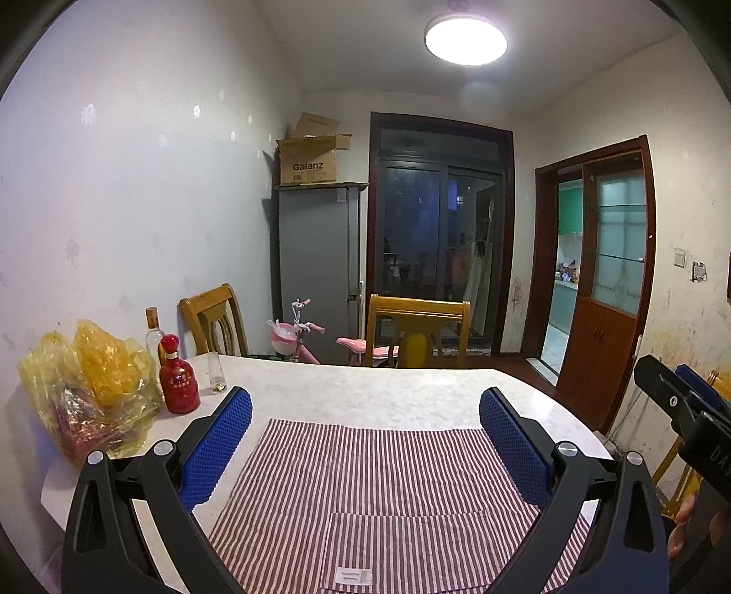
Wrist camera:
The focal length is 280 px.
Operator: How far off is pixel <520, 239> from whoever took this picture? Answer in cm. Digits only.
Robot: 257.3
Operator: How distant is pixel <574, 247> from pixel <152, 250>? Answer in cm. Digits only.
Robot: 334.0
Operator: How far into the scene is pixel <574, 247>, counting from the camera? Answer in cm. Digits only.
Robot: 229.7
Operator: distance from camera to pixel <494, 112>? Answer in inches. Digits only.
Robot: 87.4
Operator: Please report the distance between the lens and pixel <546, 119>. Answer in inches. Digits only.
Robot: 77.1
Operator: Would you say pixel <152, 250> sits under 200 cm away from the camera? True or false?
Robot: true
